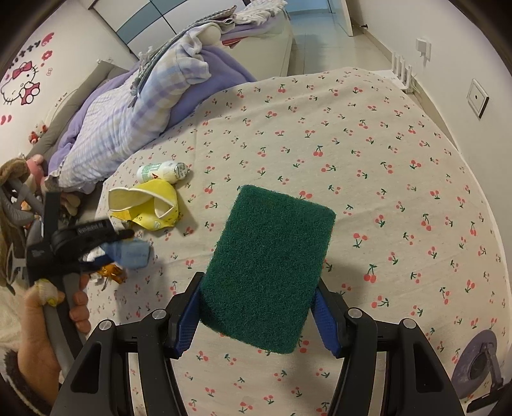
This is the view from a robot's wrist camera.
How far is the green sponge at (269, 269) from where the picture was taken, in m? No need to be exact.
Approx. 0.10 metres.
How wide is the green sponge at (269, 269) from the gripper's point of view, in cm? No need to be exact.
Approx. 6 centimetres.
